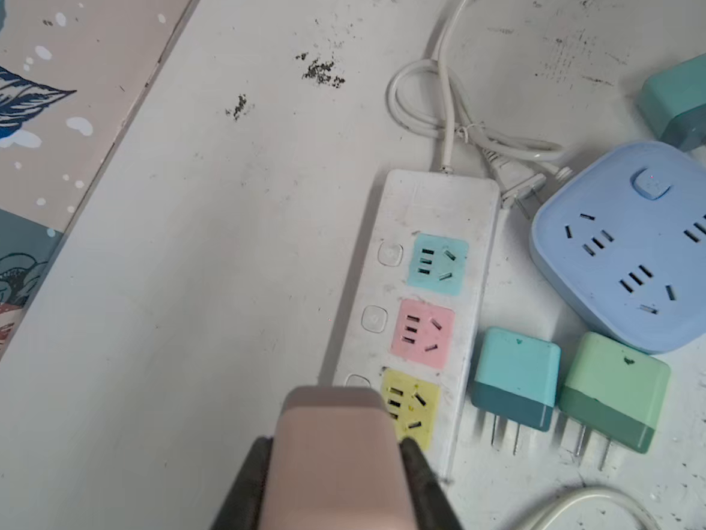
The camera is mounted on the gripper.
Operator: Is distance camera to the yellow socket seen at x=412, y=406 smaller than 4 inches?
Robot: no
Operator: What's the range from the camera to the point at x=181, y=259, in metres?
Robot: Estimated at 0.370 metres.
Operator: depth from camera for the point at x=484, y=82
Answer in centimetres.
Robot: 32.1 centimetres, roughly.
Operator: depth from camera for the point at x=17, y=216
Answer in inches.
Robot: I'd estimate 16.5 inches.
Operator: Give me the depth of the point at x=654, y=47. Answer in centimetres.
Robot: 28.6 centimetres from the camera.
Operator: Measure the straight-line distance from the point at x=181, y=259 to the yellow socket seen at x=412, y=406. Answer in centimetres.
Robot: Close to 24.4 centimetres.
